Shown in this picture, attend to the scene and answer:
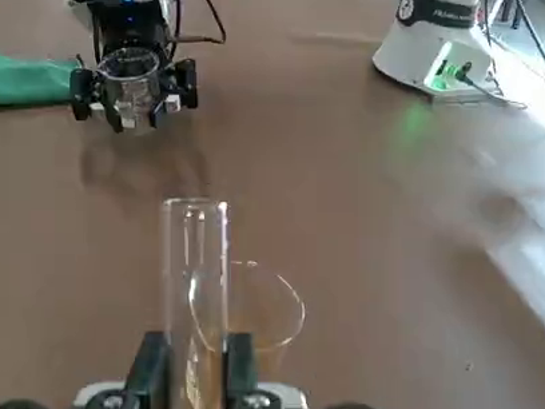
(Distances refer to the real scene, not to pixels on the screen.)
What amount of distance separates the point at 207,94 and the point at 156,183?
0.730 ft

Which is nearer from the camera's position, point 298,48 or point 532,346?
point 532,346

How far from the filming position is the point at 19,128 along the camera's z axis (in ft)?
1.887

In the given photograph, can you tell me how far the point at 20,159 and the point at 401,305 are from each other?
419 mm

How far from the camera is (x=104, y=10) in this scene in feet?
1.607

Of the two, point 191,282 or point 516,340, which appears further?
point 516,340

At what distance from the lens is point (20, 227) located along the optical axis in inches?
18.27

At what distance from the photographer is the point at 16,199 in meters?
0.490

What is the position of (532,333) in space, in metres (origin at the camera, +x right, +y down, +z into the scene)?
(0.246, 0.123, 0.517)

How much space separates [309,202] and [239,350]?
0.463 metres

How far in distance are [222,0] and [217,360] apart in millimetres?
1020

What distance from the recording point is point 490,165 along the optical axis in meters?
0.755

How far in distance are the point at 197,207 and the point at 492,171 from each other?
26.98 inches

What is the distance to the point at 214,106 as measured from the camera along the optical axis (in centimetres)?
71.4

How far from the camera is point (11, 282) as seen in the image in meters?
0.417

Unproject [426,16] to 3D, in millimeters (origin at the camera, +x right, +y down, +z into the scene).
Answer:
(245, -300, 841)

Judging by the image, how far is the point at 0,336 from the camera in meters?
0.379

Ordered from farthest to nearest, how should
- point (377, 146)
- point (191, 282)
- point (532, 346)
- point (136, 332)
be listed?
point (377, 146)
point (532, 346)
point (136, 332)
point (191, 282)

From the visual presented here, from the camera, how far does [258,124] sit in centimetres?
70.1

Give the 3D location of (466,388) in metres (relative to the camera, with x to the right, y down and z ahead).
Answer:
(0.161, 0.153, 0.450)

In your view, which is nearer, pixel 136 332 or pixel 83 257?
pixel 136 332

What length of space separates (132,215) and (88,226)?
4.5 cm

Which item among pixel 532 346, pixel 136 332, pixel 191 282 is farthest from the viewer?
pixel 532 346
